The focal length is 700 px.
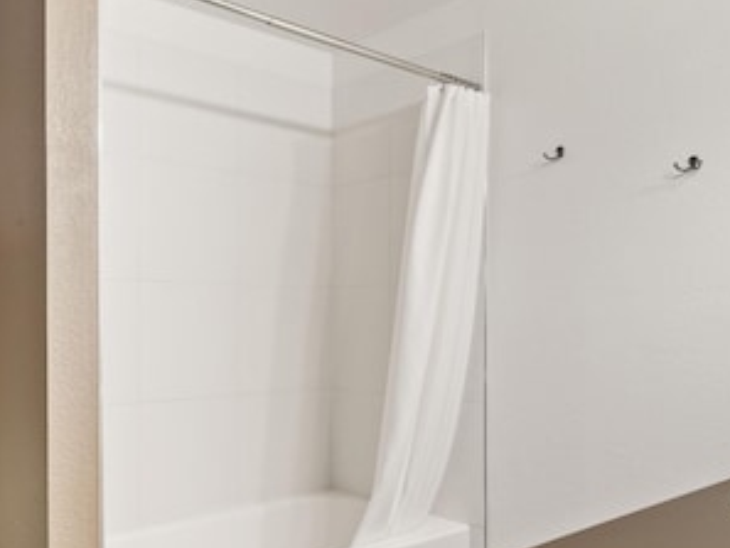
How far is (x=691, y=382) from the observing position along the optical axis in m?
2.14

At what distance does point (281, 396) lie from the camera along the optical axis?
2.97m

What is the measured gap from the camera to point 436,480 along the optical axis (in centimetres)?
255

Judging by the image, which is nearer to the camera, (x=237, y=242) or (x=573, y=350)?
(x=573, y=350)

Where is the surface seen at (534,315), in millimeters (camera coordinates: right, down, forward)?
(561, 149, 2509)

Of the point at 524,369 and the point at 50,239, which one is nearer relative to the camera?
the point at 50,239

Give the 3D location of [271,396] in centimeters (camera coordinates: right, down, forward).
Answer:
(-41, 52, 293)

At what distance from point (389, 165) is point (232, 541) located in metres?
1.65

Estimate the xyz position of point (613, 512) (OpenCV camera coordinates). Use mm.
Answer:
(752, 746, 2285)

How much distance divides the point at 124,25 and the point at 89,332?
1.43m

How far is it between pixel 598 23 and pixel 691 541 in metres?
1.78

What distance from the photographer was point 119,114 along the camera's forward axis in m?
2.46

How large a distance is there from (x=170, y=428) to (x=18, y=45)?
1.49 metres

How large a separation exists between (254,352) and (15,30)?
1586 mm

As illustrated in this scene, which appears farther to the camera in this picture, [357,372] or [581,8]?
[357,372]

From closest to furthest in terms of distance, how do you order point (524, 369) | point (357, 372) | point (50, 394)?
1. point (50, 394)
2. point (524, 369)
3. point (357, 372)

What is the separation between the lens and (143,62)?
2543 mm

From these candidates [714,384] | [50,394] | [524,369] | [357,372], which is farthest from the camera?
[357,372]

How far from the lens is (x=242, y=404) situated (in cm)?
283

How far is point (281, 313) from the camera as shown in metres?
2.99

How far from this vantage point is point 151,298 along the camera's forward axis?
255cm

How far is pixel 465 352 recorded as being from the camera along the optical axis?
2.56m

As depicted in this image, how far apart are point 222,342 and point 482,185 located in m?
1.16
